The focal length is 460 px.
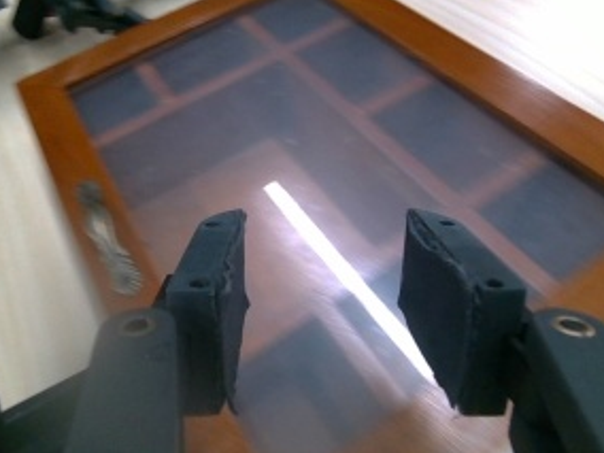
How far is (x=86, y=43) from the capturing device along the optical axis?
0.37 metres

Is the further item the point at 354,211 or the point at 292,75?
the point at 292,75

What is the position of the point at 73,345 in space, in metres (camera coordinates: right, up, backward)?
(-0.114, -0.059, -0.226)

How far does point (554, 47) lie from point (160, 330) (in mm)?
330

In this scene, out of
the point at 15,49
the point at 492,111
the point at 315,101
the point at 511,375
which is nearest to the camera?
the point at 511,375

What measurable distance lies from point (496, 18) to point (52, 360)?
0.35 m

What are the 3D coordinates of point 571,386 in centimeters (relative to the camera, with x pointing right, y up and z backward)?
(3.3, -2.0, -5.8)

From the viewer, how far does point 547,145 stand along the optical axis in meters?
0.20

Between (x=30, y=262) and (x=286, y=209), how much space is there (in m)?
0.16

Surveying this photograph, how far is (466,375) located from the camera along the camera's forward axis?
7.7 cm

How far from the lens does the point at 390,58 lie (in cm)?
24.7

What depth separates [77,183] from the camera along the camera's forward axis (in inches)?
7.81

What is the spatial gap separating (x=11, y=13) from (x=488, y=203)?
40.0 centimetres

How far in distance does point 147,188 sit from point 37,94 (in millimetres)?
91

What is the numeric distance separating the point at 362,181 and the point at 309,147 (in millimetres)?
32

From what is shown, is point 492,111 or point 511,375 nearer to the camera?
point 511,375

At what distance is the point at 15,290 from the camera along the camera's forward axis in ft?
0.81

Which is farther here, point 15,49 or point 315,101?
point 15,49

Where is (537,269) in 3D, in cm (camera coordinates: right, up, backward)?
(8.3, -1.5, -16.7)

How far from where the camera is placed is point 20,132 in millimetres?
317

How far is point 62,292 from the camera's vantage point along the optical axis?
0.796 feet

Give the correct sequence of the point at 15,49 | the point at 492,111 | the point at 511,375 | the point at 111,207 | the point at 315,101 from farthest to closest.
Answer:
the point at 15,49 > the point at 315,101 > the point at 492,111 > the point at 111,207 > the point at 511,375

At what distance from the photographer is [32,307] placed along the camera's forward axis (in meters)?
0.24
